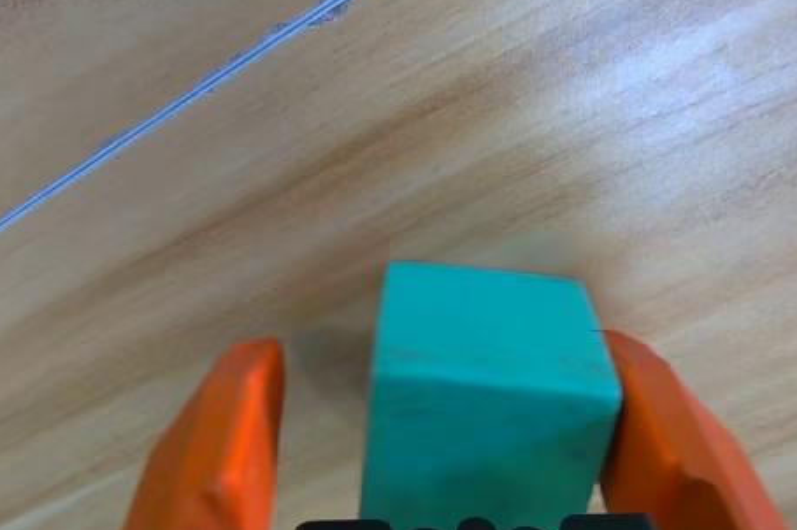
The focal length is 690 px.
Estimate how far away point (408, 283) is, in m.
0.131
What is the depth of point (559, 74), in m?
0.123
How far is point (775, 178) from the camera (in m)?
0.129
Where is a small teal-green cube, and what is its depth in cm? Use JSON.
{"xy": [497, 385], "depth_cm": 10.9}
